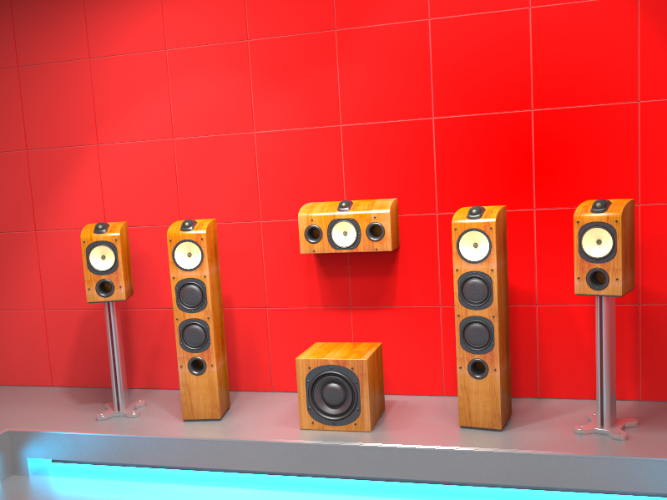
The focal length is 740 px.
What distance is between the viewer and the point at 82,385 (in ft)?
15.2

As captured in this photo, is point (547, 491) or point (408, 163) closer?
point (547, 491)

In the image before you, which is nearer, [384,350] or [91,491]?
[91,491]

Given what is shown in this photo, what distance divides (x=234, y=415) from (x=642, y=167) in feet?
7.94

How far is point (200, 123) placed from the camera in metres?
4.24

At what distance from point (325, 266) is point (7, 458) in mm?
1978

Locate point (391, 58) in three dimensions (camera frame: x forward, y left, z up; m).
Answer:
(3.92, -0.31, 1.00)

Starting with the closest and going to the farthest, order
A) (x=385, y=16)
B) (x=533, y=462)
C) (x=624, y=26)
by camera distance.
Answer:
(x=533, y=462)
(x=624, y=26)
(x=385, y=16)

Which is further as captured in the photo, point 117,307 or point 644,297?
point 117,307

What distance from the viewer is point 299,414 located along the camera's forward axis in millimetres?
3614

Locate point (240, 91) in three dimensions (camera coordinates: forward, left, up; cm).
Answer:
(416, 52, 88)

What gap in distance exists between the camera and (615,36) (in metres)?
3.63

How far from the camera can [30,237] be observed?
4.63 metres

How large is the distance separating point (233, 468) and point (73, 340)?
1.66 metres

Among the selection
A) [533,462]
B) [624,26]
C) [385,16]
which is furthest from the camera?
[385,16]

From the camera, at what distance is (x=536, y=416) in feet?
11.9

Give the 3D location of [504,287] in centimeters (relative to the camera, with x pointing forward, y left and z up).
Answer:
(350, -81, -18)

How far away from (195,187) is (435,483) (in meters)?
2.11

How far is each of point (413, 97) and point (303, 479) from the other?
2037mm

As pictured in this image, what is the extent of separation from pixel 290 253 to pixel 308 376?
2.81ft

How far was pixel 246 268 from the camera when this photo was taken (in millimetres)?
4266

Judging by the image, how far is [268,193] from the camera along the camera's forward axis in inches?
165

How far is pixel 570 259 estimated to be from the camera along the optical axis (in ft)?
12.4
